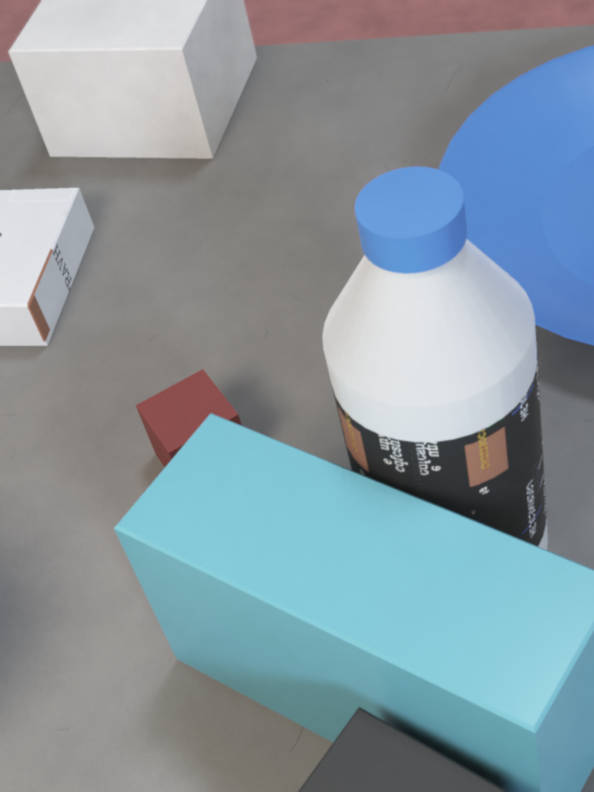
**Question:** what is the distance from camera to the box at column 134, row 75 minus the distance to point column 373, row 262
I need it in centimeters. Round it.
**Answer:** 26 centimeters

**Question:** Depth ordering question: point column 547, row 333 in front of point column 470, row 723 relative to the camera?
**Answer:** No

**Question:** Do you think point column 131, row 493 or the bottle at column 438, row 360 is closer to the camera?
**Answer:** The bottle at column 438, row 360

**Question:** What's the as-the-crow-flies distance from the bottle at column 438, row 360 to the box at column 134, row 75? I need it in centimeters. Round it.
**Answer:** 32 centimeters

**Question:** which of point column 384, row 711 and point column 506, row 173 does the camera see from farther away
**Answer:** Point column 506, row 173

